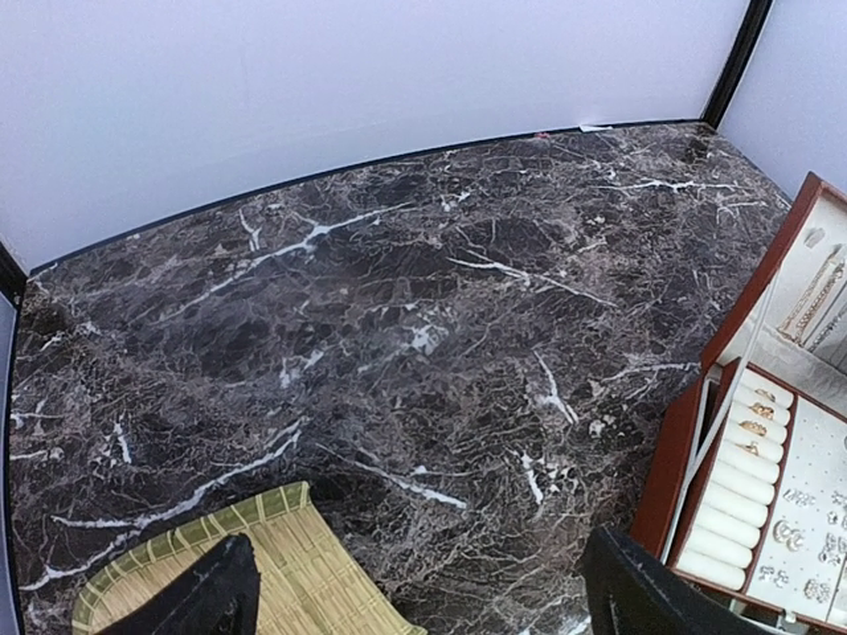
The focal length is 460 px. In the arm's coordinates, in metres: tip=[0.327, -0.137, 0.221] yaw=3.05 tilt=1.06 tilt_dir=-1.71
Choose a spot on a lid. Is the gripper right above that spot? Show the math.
Lid: at (801, 338)
Where the gripper would land: (399, 595)
Gap right in the image ≈ 0.298 m
Gap up in the image ≈ 0.129 m
Image right, in the arm's axes = (cos(yaw), sin(yaw)) = (cos(3.05), sin(3.05)) = (-0.996, 0.091)
Image up, in the arm's axes = (-sin(yaw), cos(yaw)) = (-0.091, -0.996)
Move = gap right · image right + gap up · image up = 0.298 · (-0.996, 0.091) + 0.129 · (-0.091, -0.996) = (-0.309, -0.101) m
Target = tip + move = (0.327, -0.137) + (-0.309, -0.101) = (0.018, -0.238) m
Distance to move = √((-0.309)² + (-0.101)²) = 0.325 m
Lined up (within 0.02 m)? 0.325 ≥ 0.02, so no
